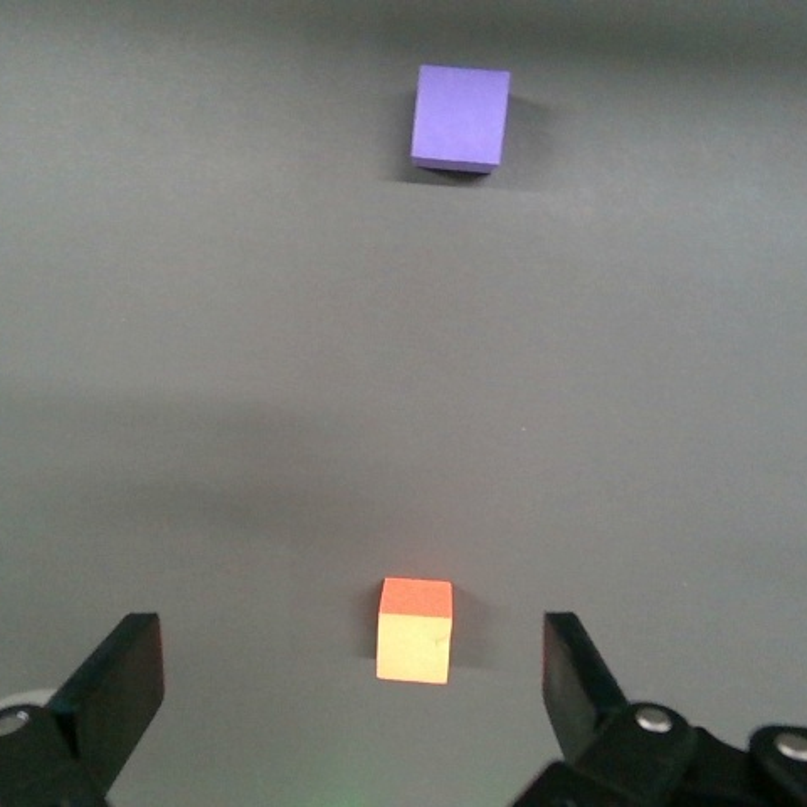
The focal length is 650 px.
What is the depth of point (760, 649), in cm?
57.7
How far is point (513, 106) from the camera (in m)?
0.491
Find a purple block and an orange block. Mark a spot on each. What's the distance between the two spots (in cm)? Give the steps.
Purple block: pixel (463, 101), depth ≈ 44.0 cm
Orange block: pixel (417, 606), depth ≈ 55.0 cm
Offset across the image ≈ 37.7 cm
Depth offset = 55.0 - 44.0 = 11.0 cm
Total distance = sqrt(offset across the image^2 + depth offset^2) = sqrt(37.7^2 + 11.0^2) = 39.3 cm
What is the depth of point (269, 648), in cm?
62.0
